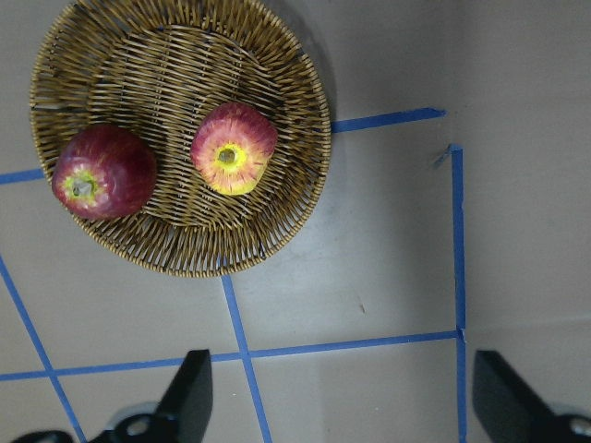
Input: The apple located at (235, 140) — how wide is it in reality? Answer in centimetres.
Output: 5.9 centimetres
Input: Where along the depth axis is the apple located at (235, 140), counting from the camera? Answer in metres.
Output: 0.329 metres
